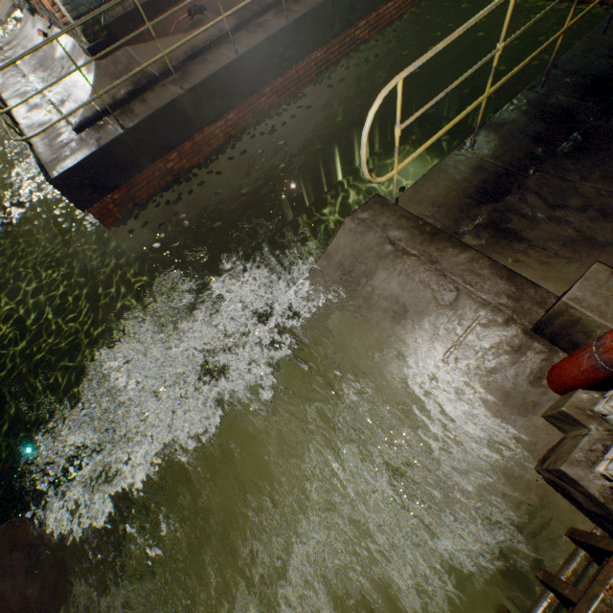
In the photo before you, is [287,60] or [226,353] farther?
[226,353]

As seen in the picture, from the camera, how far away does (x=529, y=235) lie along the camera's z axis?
2.61 metres

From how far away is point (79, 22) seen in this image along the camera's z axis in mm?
4211

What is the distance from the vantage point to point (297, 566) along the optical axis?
2.17 m

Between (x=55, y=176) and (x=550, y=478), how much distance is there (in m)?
7.16

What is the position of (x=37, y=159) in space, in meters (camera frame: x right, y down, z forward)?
(-4.76, -2.60, 5.43)

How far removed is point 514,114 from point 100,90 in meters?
6.99

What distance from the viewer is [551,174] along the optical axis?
2.87 meters

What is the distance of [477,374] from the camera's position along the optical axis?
2238 mm

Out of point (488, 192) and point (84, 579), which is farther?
point (488, 192)

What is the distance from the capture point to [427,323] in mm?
2465

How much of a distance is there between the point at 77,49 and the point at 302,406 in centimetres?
884

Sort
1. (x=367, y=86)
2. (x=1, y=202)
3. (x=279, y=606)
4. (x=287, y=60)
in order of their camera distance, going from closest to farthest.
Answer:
(x=279, y=606) → (x=287, y=60) → (x=367, y=86) → (x=1, y=202)

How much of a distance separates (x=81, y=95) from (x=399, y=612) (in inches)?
345

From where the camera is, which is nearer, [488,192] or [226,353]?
[488,192]

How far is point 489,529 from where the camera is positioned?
6.38ft

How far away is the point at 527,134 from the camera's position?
131 inches

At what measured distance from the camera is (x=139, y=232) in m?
6.53

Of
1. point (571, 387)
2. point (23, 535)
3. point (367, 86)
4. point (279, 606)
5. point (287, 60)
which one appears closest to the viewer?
point (571, 387)

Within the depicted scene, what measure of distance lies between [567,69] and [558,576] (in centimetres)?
506

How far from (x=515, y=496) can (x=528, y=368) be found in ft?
2.71

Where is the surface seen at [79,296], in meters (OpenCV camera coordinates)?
(-8.26, -0.37, 11.18)

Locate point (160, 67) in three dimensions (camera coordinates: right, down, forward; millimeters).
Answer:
(-2798, -4578, 5871)
